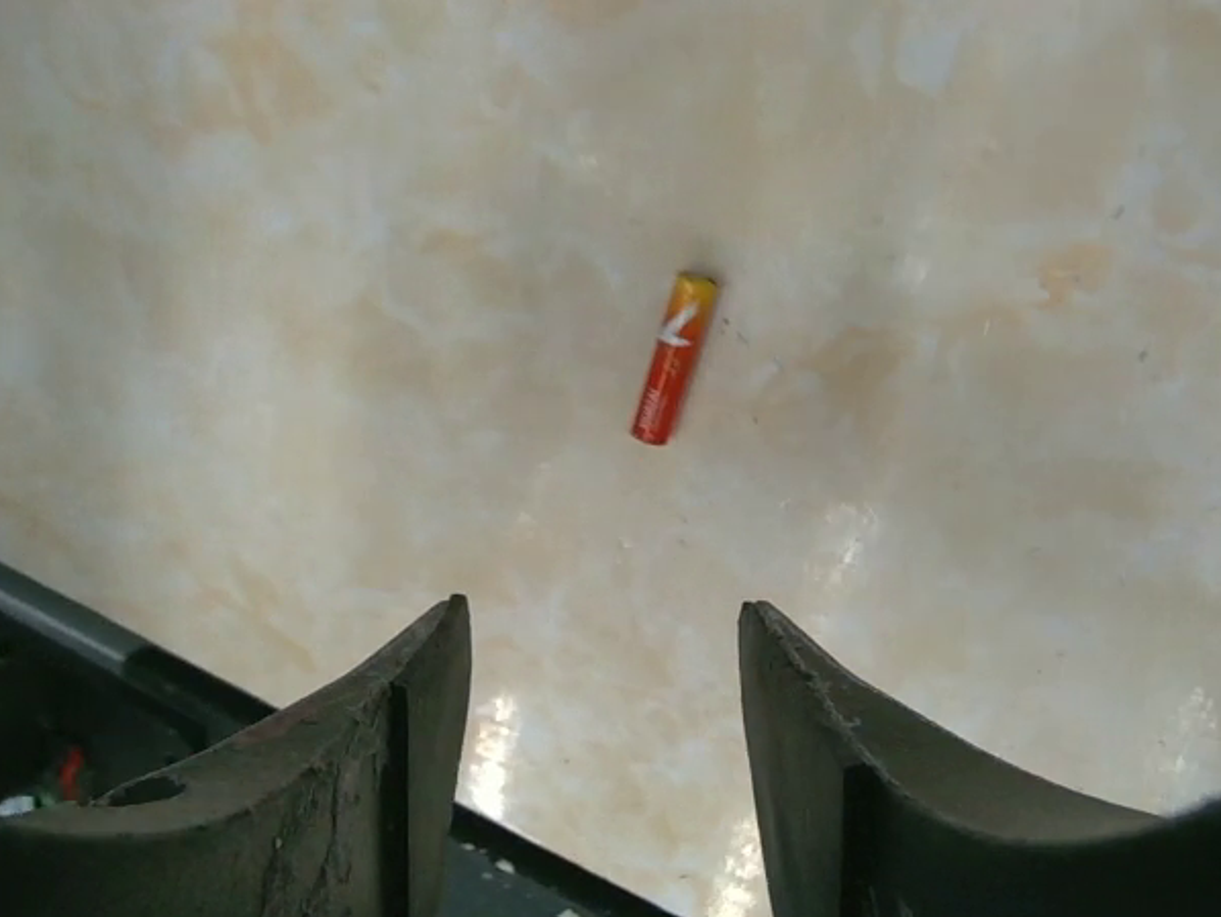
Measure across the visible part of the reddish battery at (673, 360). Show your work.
Real size ≈ 4.4 cm
Edge pixels: (647, 443), (701, 274)
Size in the image = √((701 − 647)² + (443 − 274)²) = 177 px
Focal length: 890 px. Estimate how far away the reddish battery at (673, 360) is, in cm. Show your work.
Distance = focal length × real size / size in the image = 890 × 4.4 / 177 = 22.1 cm
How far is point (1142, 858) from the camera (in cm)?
4.0
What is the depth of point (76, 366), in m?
0.320
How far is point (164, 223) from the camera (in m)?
0.285
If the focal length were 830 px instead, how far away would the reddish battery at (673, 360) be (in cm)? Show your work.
Distance = focal length × real size / size in the image = 830 × 4.4 / 177 = 20.6 cm
